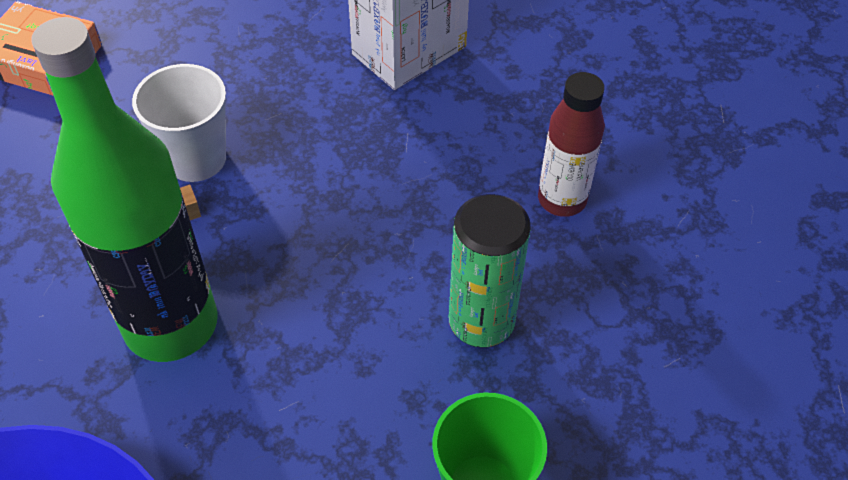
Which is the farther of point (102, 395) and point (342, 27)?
point (342, 27)

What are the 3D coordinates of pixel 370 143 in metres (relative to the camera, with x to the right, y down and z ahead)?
(-0.049, -0.088, 0.894)

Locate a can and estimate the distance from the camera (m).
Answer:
(487,268), 0.677 m

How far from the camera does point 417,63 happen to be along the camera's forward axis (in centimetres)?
93.0

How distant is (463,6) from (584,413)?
0.404 meters

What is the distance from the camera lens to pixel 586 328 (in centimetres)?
78.2

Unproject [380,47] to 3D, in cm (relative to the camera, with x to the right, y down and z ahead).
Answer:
(-4.0, -17.8, 90.8)

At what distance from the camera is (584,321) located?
0.786 metres

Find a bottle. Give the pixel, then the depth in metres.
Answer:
[124,205], 0.609 metres

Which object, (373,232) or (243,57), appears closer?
(373,232)

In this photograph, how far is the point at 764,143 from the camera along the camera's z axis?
89.9 centimetres

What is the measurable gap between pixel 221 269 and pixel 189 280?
0.107 metres

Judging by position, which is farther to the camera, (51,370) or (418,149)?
(418,149)

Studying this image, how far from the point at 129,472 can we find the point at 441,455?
0.699 feet

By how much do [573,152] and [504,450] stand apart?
24.1 centimetres

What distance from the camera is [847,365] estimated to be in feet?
2.509

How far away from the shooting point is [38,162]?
34.54 inches

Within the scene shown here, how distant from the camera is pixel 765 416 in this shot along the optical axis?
2.423 ft

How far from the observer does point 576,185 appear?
81.3 centimetres
